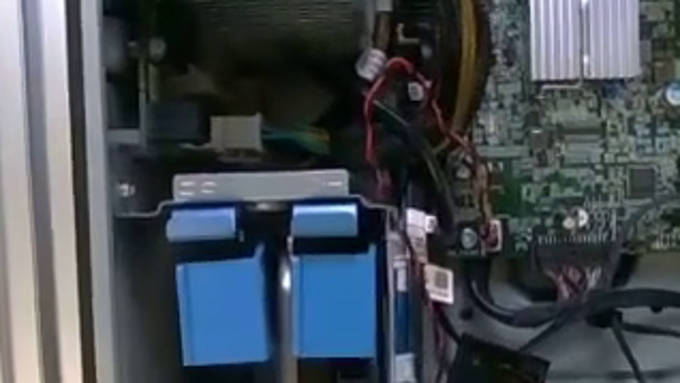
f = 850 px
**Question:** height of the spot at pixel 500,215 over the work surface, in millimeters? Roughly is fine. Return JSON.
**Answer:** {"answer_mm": 16}

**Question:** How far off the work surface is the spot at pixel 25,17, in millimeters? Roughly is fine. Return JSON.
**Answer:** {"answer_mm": 0}

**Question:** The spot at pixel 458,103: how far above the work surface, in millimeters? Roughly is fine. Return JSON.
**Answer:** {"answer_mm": 71}

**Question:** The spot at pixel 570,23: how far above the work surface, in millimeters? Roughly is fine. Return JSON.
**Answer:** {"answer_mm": 22}

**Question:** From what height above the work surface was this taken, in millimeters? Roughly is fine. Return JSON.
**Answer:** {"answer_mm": 367}

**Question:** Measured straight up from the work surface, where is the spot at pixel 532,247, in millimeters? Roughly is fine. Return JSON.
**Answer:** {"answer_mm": 19}

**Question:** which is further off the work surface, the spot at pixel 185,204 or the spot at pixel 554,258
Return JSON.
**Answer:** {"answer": "spot at pixel 185,204"}

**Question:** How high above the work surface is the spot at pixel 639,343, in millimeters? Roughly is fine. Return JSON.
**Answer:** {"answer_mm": 0}

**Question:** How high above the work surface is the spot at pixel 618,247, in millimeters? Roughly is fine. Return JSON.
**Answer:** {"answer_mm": 23}

